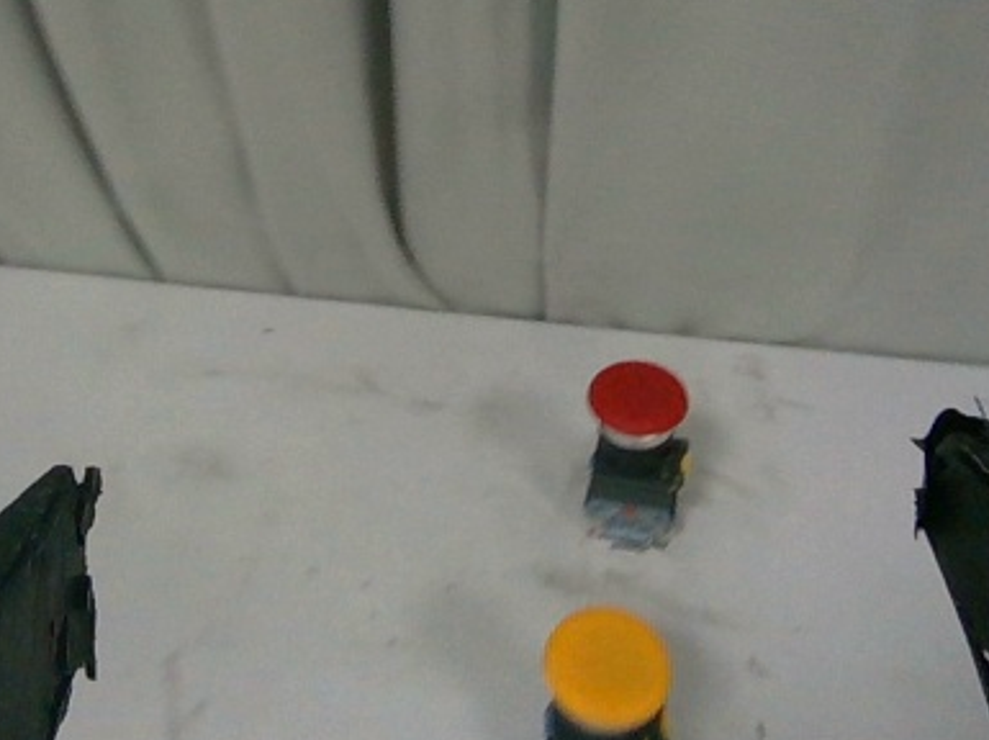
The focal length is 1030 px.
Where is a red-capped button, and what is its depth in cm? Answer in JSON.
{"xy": [633, 396], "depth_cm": 39.3}
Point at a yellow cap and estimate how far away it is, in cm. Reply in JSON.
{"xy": [604, 653], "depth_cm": 31.2}
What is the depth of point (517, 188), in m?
0.469
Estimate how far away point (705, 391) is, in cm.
48.9
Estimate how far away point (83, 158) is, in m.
0.539
